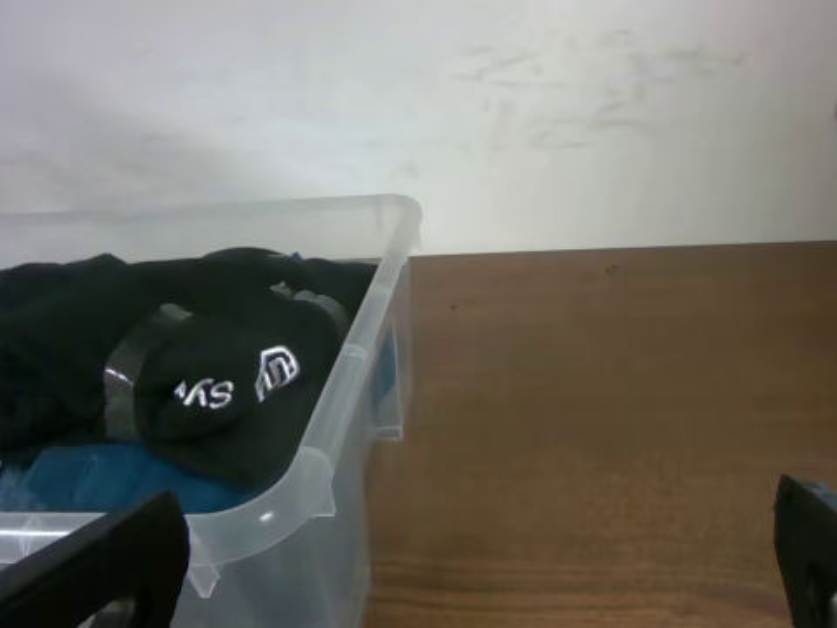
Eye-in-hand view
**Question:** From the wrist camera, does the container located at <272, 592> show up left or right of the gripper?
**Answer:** left

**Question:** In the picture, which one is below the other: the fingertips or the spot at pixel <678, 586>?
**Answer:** the spot at pixel <678, 586>

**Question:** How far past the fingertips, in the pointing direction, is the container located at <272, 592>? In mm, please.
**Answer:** 68

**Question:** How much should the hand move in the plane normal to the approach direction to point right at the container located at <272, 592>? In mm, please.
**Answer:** left: 65, down: 102

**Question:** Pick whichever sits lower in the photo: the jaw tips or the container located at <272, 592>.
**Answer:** the container located at <272, 592>

